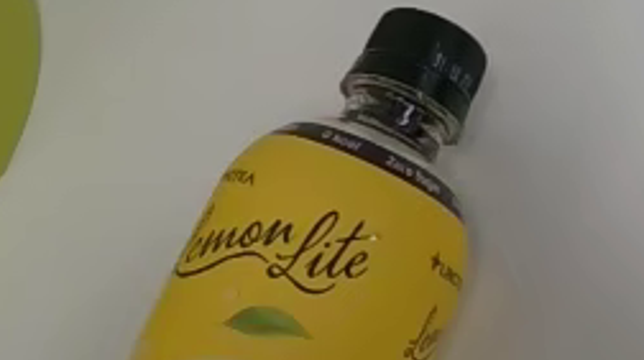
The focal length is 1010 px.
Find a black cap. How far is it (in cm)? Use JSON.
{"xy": [451, 67], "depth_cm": 24.0}
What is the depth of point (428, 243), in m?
0.22
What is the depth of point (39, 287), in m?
0.31
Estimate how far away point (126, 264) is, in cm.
30.2
